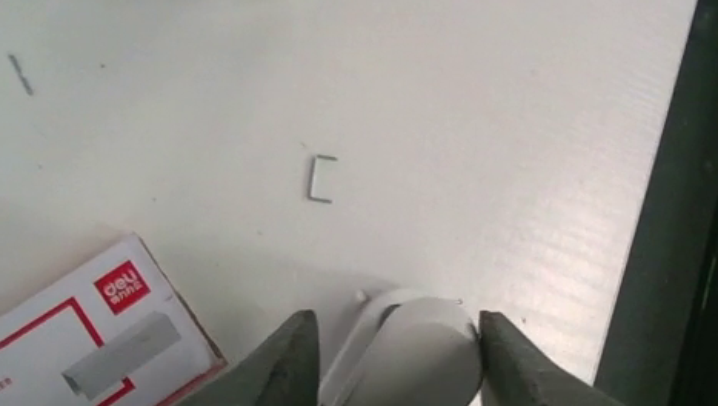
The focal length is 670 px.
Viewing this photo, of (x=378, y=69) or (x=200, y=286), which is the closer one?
(x=200, y=286)

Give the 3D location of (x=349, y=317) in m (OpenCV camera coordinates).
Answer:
(-0.002, 0.031, 0.178)

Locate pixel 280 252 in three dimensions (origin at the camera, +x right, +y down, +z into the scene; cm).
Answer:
(-2.1, 1.4, 18.0)

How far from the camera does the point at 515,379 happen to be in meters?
0.10

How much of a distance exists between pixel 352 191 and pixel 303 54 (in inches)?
1.67

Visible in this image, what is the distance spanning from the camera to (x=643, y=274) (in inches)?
7.75

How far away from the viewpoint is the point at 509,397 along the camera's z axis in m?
0.10

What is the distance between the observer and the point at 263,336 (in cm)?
17.4

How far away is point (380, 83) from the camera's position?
0.20m

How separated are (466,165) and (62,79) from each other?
112 millimetres

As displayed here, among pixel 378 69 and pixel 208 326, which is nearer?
pixel 208 326

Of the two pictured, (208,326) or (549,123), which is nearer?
(208,326)

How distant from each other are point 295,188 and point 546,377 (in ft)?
0.34

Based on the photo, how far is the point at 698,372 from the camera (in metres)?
0.19

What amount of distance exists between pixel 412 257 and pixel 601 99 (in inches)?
3.12

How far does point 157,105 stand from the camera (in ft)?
0.61

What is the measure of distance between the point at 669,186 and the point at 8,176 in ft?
0.63

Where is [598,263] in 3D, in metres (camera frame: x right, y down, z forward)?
(0.071, 0.018, 0.190)

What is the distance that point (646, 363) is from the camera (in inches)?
7.39

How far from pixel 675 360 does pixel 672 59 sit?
3.78 inches

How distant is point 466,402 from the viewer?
134 millimetres
